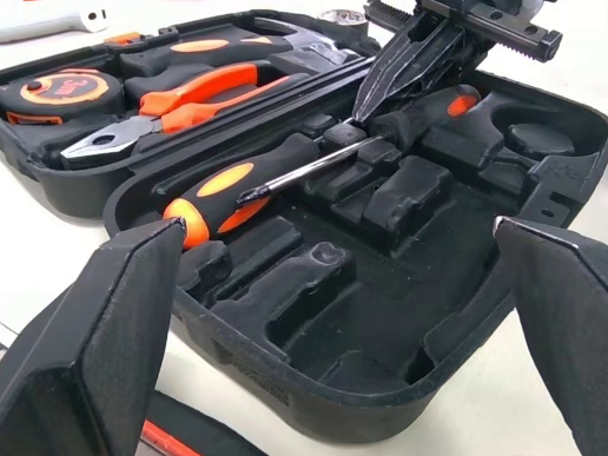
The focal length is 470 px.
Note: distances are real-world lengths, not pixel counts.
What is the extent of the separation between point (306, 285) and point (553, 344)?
0.086 meters

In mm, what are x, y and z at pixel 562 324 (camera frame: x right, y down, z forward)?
(44, 16, 78)

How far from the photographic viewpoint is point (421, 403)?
124 mm

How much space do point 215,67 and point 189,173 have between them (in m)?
0.115

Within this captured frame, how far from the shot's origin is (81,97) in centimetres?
24.1

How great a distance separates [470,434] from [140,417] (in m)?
0.106

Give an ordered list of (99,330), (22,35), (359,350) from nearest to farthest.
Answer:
(99,330) < (359,350) < (22,35)

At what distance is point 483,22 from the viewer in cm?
22.4

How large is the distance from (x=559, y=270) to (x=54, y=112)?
236 millimetres

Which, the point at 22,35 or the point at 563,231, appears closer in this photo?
the point at 563,231

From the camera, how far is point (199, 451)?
127 mm

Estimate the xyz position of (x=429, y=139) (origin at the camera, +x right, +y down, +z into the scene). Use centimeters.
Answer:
(6.5, -4.6, 23.9)

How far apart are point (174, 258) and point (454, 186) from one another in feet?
0.549

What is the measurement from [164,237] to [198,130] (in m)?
0.132

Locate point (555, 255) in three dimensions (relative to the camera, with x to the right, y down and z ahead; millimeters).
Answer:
(44, 5, 81)

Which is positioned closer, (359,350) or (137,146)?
(359,350)

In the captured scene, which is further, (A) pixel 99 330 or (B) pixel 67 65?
(B) pixel 67 65

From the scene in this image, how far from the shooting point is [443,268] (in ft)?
0.607

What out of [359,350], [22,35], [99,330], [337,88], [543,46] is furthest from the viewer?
[22,35]

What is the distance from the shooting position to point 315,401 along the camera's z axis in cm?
12.1

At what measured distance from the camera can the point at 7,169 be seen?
23.4 centimetres

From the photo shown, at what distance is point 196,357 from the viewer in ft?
0.525

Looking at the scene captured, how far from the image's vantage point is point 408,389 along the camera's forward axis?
4.78 inches
